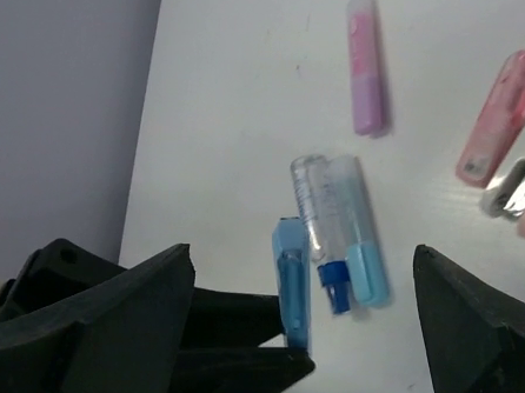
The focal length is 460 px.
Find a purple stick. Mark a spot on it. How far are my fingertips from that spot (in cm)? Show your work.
Where the fingertips would meet: pixel (301, 257), depth ≈ 14.9 cm
Purple stick: pixel (365, 66), depth ≈ 35.2 cm
Ahead = object depth − fingertip depth = 35.2 − 14.9 = 20.3 cm
Right of the fingertips ≈ 4.1 cm
Down from the fingertips ≈ -11.9 cm
Distance = √(ahead² + right² + down²) = √(20.3² + 4.1² + (-11.9)²) = 23.9 cm
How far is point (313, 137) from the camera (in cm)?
40.9
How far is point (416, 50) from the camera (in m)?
0.337
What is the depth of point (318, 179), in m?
0.369
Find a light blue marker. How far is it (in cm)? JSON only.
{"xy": [357, 231], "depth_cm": 34.4}
